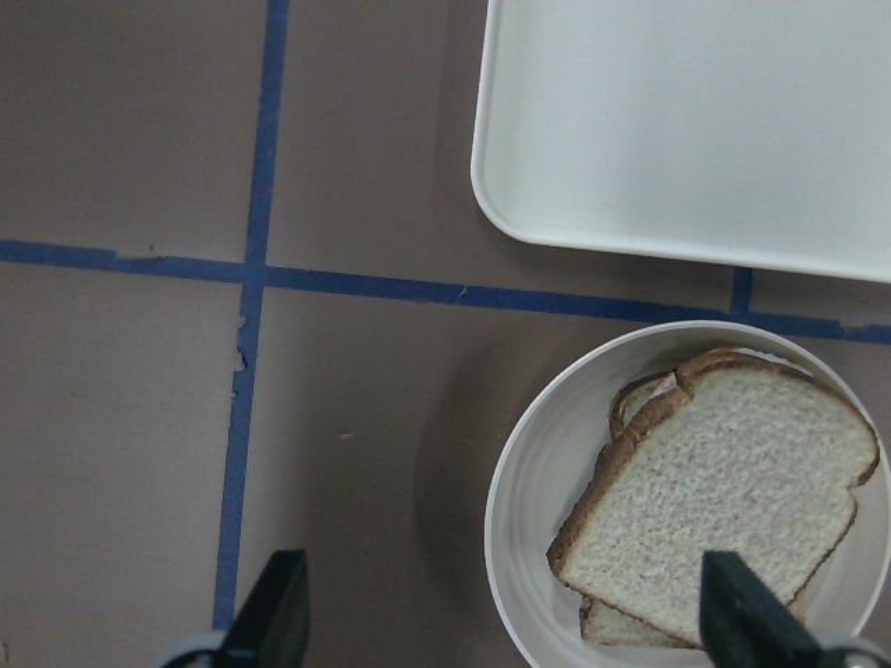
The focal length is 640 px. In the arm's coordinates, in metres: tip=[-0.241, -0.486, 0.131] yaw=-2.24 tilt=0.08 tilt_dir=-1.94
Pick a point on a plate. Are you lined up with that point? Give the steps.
Plate: at (546, 465)
Spot straight below the gripper: (455, 439)
Error right in the picture ≈ 0.040 m
Error up in the picture ≈ -0.010 m
Picture right, in the arm's axes = (cos(yaw), sin(yaw)) = (cos(-2.24), sin(-2.24)) = (-0.620, -0.784)
Picture up, in the arm's axes = (-sin(yaw), cos(yaw)) = (0.784, -0.620)
Move = error right × picture right + error up × picture up = 0.040 × (-0.620, -0.784) + (-0.010) × (0.784, -0.620) = (-0.033, -0.025) m
Target = tip + move = (-0.241, -0.486) + (-0.033, -0.025) = (-0.274, -0.511) m
Distance to move = √((-0.033)² + (-0.025)²) = 0.041 m
Lined up (within 0.02 m)? 0.041 ≥ 0.02, so no
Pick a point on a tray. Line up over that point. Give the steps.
Tray: at (710, 131)
Spot straight below the gripper: (455, 439)
Error right in the picture ≈ 0.116 m
Error up in the picture ≈ 0.137 m
Picture right, in the arm's axes = (cos(yaw), sin(yaw)) = (cos(-2.24), sin(-2.24)) = (-0.620, -0.784)
Picture up, in the arm's axes = (-sin(yaw), cos(yaw)) = (0.784, -0.620)
Move = error right × picture right + error up × picture up = 0.116 × (-0.620, -0.784) + 0.137 × (0.784, -0.620) = (0.035, -0.176) m
Target = tip + move = (-0.241, -0.486) + (0.035, -0.176) = (-0.206, -0.662) m
Distance to move = √(0.035² + (-0.176)²) = 0.179 m
Lined up before the move (within 0.02 m)? 0.179 ≥ 0.02, so no
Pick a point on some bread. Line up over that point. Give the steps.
Bread: at (744, 459)
Spot straight below the gripper: (455, 439)
Error right in the picture ≈ 0.112 m
Error up in the picture ≈ 0.000 m
Picture right, in the arm's axes = (cos(yaw), sin(yaw)) = (cos(-2.24), sin(-2.24)) = (-0.620, -0.784)
Picture up, in the arm's axes = (-sin(yaw), cos(yaw)) = (0.784, -0.620)
Move = error right × picture right + error up × picture up = 0.112 × (-0.620, -0.784) + 0.000 × (0.784, -0.620) = (-0.069, -0.088) m
Target = tip + move = (-0.241, -0.486) + (-0.069, -0.088) = (-0.310, -0.574) m
Distance to move = √((-0.069)² + (-0.088)²) = 0.112 m
Lined up before the move (within 0.02 m)? 0.112 ≥ 0.02, so no
